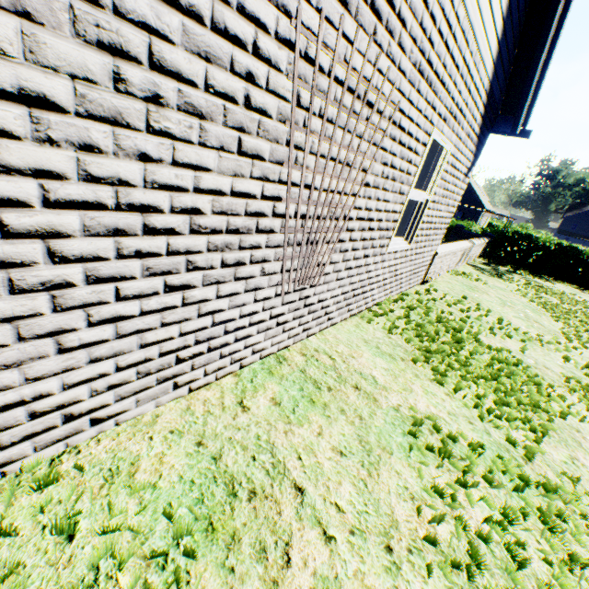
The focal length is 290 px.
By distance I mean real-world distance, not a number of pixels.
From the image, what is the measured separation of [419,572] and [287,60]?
280 cm

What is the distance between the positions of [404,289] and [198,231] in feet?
16.6

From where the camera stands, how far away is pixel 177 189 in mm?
1494

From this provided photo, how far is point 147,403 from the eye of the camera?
78.4 inches

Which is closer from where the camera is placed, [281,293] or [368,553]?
[368,553]

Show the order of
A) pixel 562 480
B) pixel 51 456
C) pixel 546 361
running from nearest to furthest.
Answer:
1. pixel 51 456
2. pixel 562 480
3. pixel 546 361

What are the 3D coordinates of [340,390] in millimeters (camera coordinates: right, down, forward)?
(418, 882, 2701)

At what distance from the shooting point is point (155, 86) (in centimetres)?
123

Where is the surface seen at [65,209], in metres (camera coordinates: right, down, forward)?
(-0.92, -0.34, 1.18)

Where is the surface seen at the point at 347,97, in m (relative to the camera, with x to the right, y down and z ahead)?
(0.39, -1.44, 2.15)

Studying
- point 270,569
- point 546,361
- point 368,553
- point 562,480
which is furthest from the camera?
point 546,361

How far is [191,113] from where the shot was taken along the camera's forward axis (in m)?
1.39

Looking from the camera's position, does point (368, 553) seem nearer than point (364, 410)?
Yes

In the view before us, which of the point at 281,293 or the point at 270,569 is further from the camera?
the point at 281,293

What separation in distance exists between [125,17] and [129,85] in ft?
0.67

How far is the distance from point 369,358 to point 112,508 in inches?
103

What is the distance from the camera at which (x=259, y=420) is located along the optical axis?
216cm

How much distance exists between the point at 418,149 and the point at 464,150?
2.05 metres

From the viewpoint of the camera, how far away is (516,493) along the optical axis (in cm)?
219

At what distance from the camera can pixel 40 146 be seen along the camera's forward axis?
3.45 feet

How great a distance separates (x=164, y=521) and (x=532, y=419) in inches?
139

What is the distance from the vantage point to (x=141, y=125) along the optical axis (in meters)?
1.25

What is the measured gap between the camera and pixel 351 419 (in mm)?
2391
